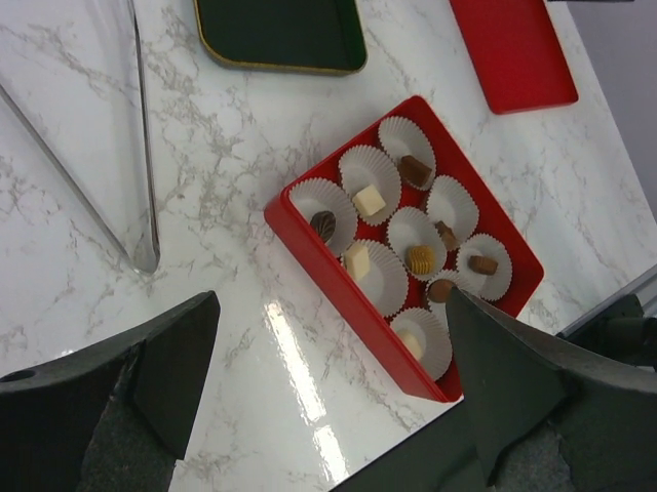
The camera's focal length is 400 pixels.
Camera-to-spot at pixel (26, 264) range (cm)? 30.1 cm
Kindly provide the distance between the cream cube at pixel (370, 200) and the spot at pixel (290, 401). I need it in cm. 21.1 cm
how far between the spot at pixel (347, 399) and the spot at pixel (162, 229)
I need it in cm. 23.3 cm
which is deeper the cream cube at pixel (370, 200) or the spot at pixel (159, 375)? the cream cube at pixel (370, 200)
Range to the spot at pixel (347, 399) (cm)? 38.9 cm
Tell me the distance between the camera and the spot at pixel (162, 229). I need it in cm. 34.7 cm
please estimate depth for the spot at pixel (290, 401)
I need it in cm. 36.6 cm
